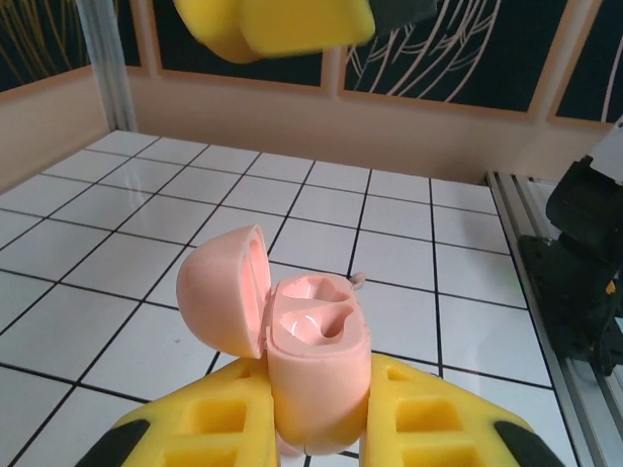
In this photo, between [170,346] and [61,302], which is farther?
[61,302]

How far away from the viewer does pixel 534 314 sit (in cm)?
42.9

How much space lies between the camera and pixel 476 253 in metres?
0.515

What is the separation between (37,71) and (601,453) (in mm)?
851

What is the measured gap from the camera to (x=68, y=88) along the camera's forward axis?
0.695 metres

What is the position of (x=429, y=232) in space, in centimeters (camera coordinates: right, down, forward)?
(16.0, -0.1, 54.5)

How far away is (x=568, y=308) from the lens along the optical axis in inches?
16.88

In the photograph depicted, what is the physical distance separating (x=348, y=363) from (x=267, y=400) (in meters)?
0.016

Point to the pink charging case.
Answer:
(317, 367)

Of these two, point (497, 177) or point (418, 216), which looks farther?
point (497, 177)

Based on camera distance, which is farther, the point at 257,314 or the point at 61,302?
the point at 61,302

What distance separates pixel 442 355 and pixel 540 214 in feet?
1.139

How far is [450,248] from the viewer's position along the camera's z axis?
0.519 metres

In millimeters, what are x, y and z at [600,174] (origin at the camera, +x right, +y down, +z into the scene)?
(271, -55, 372)

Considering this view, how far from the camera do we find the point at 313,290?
96mm

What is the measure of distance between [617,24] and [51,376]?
813mm

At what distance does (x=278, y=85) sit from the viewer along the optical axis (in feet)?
2.375

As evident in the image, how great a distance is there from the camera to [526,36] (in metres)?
0.600
